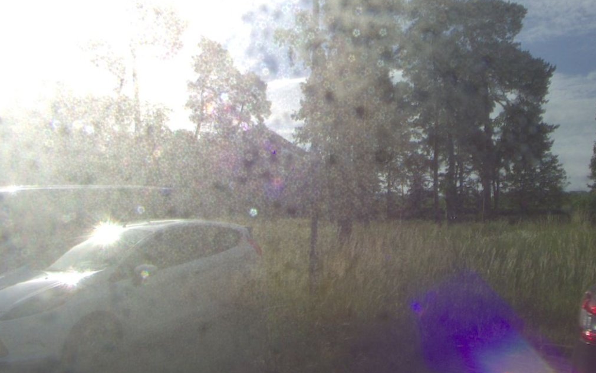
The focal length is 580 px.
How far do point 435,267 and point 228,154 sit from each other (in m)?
63.9

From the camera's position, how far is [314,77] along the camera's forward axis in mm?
6709

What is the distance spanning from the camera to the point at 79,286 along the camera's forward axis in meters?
6.05

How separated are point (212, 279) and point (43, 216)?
305cm

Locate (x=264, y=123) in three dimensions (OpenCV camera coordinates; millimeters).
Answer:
(-3733, -6922, 66712)

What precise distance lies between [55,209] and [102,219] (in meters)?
0.72

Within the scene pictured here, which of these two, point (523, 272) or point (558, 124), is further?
point (558, 124)

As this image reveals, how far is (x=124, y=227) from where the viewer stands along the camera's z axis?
7.31 metres

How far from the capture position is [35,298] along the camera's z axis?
580 cm

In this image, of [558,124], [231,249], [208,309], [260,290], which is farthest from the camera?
[558,124]

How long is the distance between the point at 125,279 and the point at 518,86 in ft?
155

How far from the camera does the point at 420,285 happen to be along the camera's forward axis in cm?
686

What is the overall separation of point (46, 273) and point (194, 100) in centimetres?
6723

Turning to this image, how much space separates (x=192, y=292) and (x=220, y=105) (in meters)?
63.2

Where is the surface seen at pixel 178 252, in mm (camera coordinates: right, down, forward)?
(-1551, 836, 7696)

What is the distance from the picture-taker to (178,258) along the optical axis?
7.59 metres

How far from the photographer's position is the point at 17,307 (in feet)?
18.8

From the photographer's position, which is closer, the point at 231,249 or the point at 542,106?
the point at 231,249

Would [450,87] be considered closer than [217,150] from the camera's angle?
Yes

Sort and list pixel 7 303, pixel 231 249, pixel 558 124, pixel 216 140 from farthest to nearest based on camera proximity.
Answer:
pixel 216 140
pixel 558 124
pixel 231 249
pixel 7 303

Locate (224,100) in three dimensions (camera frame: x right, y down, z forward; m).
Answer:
(-8.80, -10.08, 71.50)

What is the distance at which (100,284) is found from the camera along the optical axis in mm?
6185

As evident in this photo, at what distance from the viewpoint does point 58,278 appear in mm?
6197
